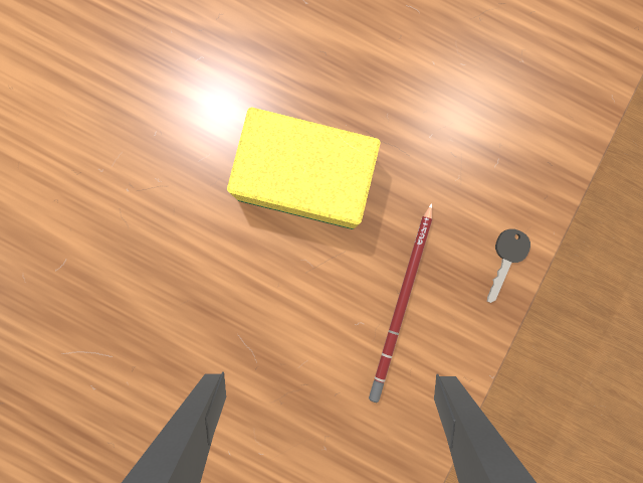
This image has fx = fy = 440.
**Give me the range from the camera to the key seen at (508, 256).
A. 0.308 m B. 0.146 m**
A

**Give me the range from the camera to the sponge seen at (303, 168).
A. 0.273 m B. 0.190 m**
A

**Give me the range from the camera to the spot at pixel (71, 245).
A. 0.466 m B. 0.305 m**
B

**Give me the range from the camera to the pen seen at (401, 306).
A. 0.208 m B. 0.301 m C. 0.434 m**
B

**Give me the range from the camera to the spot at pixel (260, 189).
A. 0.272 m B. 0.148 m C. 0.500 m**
A

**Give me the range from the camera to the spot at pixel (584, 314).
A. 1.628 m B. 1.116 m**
B

